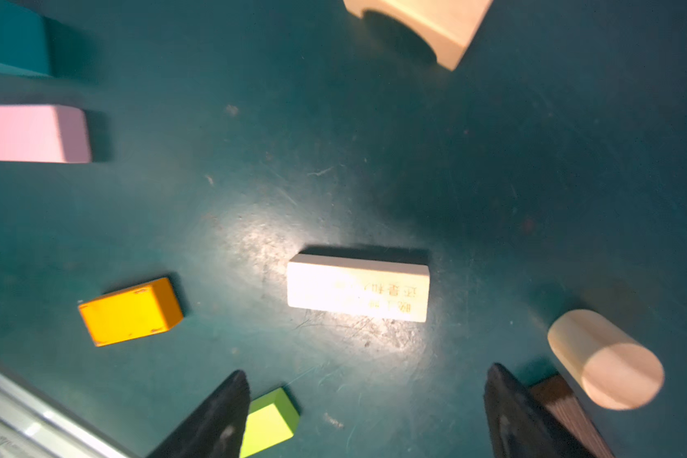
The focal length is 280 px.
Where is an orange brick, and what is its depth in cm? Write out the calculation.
Pixel: (140, 311)
Edges: (87, 327), (176, 300)
Apparent span = √((176 - 87)² + (327 - 300)²) = 93 px
True span ≈ 6.1 cm
Depth = focal length × true span / apparent span = 280 × 6.1 / 93 = 18.4 cm
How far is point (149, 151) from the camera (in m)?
0.164
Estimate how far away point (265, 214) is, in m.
0.161
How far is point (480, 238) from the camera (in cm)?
14.5
